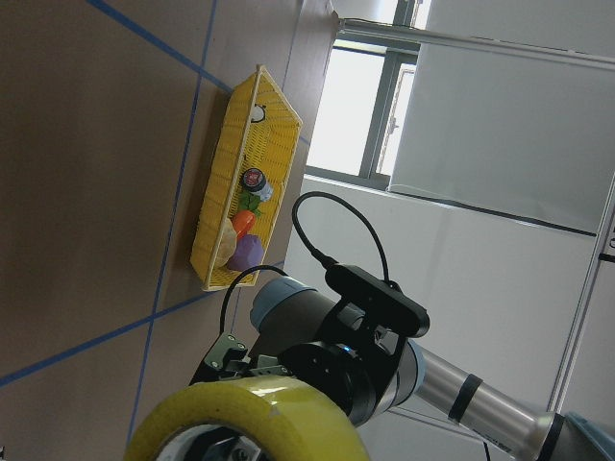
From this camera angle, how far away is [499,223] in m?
2.441

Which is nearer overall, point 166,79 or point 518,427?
point 166,79

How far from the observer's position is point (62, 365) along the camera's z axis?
0.535 metres

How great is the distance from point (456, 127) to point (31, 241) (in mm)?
2505

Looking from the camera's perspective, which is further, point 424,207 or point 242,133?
point 424,207

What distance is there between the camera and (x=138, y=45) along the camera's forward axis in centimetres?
52.8

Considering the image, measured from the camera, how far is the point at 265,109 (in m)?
0.914

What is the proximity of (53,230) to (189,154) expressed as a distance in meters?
0.280

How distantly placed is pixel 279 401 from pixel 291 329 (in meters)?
0.272

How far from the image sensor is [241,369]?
0.974 ft

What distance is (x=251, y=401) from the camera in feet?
0.593

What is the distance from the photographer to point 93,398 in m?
0.613

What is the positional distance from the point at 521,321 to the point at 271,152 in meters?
2.026

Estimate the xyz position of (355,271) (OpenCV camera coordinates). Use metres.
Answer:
(0.038, 0.031, 0.352)

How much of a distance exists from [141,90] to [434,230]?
84.49 inches

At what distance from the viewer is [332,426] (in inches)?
7.53

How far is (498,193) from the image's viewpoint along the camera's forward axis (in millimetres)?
2558

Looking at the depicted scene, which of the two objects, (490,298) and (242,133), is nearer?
(242,133)

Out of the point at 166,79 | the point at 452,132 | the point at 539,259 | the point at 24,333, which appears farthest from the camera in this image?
the point at 452,132

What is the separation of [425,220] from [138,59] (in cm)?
214.5

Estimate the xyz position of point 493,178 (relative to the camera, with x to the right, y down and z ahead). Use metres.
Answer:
(1.067, -0.312, 2.560)

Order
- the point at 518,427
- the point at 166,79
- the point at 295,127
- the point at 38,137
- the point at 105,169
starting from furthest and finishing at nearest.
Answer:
the point at 295,127, the point at 518,427, the point at 166,79, the point at 105,169, the point at 38,137

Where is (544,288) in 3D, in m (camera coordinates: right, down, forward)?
(1.287, 0.306, 2.421)
